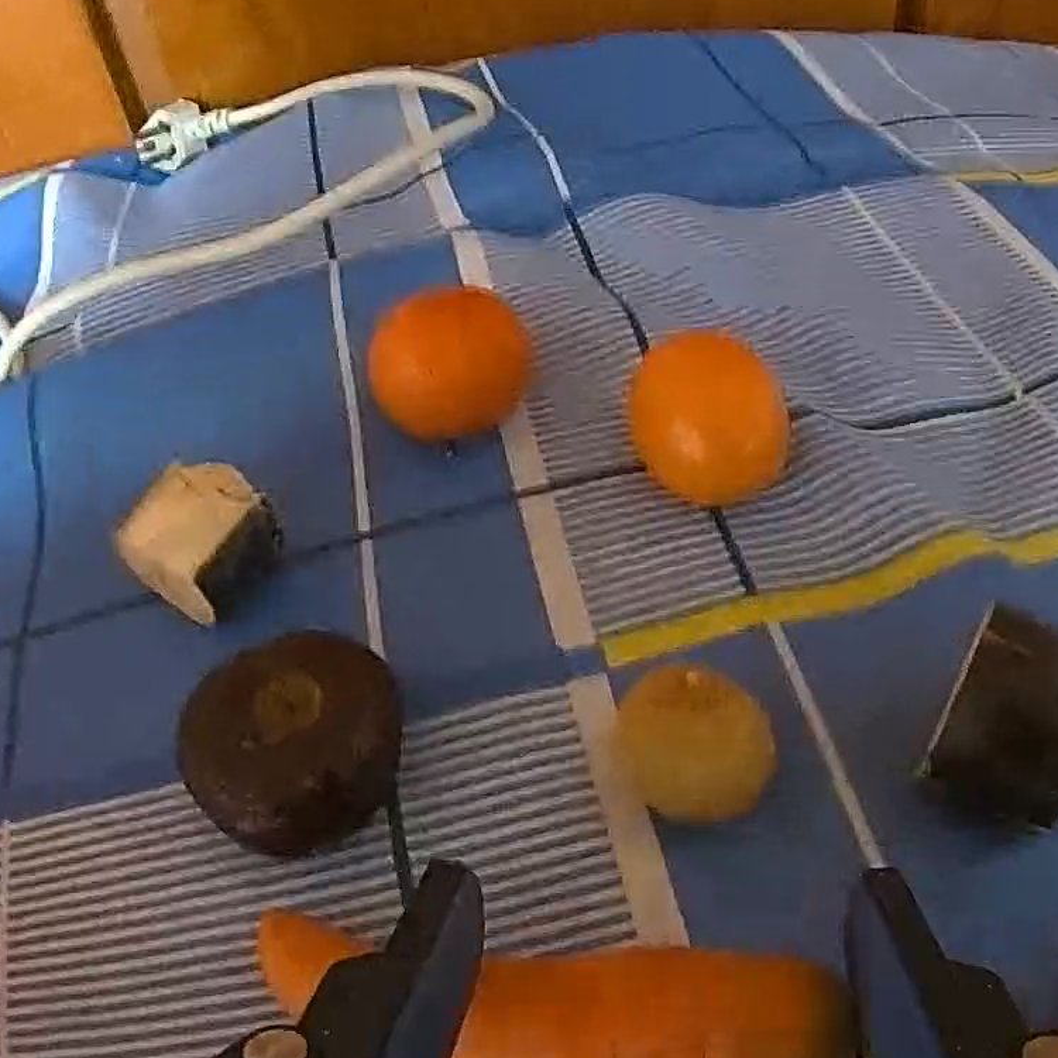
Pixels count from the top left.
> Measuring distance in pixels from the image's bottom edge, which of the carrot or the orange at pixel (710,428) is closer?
The carrot
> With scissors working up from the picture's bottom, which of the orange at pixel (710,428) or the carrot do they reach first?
The carrot
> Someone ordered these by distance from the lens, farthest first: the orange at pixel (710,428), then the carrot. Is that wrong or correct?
Correct
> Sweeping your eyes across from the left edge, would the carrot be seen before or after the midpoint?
After
